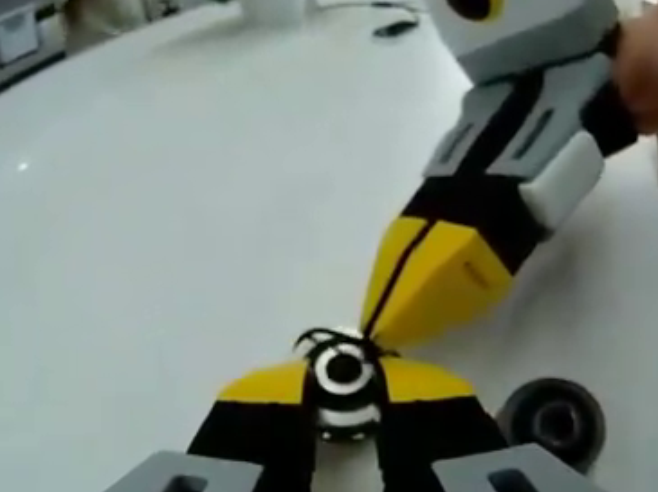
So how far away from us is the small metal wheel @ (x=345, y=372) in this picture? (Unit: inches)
Roughly 5.1 in
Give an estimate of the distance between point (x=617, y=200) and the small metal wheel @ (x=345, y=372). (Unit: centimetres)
Roughly 21.6 cm
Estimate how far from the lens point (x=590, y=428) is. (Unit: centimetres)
Roughly 9.8 cm
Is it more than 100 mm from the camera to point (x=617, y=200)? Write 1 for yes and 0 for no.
1
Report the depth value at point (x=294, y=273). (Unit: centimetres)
Roughly 19.0 cm
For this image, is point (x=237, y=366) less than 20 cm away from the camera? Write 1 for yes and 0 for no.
1
